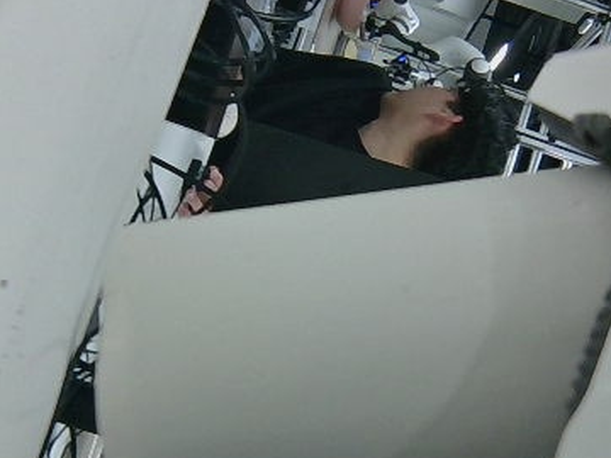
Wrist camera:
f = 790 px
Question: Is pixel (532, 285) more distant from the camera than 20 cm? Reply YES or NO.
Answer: NO.

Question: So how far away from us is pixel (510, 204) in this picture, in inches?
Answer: The depth is 5.0 in.

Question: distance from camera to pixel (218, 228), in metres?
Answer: That's 0.142 m.

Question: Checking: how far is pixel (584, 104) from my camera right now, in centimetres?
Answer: Somewhere near 11.7 cm.

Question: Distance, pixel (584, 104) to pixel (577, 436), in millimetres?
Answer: Approximately 50 mm.

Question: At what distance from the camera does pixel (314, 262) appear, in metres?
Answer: I'd estimate 0.135 m.

